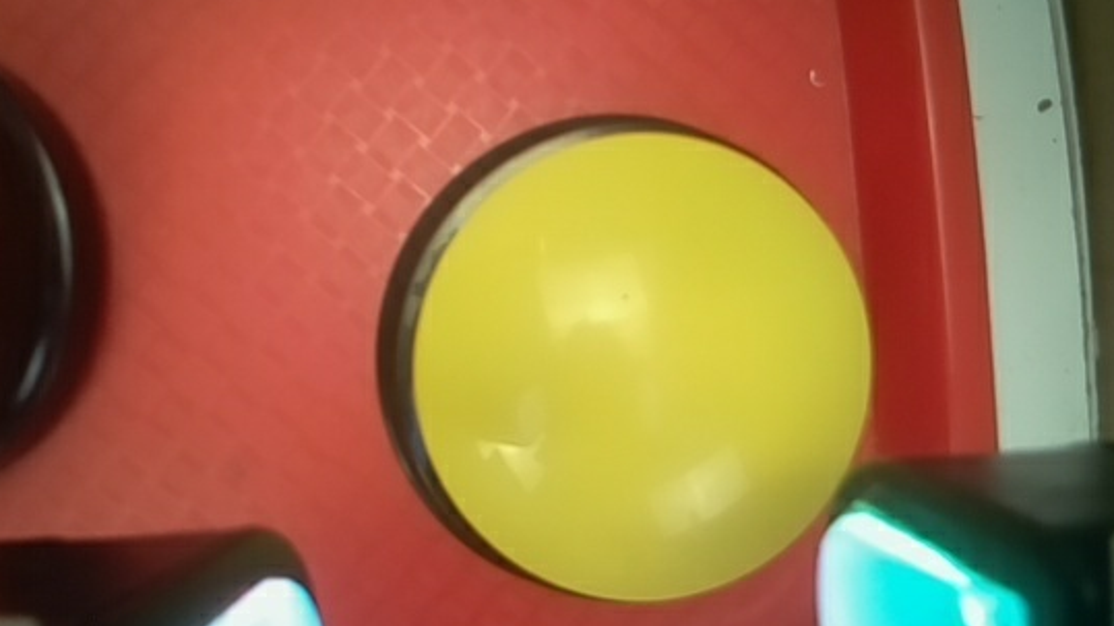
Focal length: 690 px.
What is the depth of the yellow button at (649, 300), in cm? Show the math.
True size: about 7.2 cm
Opposite edges: (537, 581), (714, 140)
Apparent size = sqrt((714 - 537)^2 + (581 - 140)^2) = 475 px
Depth = focal length * true size / apparent size = 690 * 7.2 / 475 = 10.5 cm
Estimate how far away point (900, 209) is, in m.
0.14
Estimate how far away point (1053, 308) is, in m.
0.15
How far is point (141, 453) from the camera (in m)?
0.13
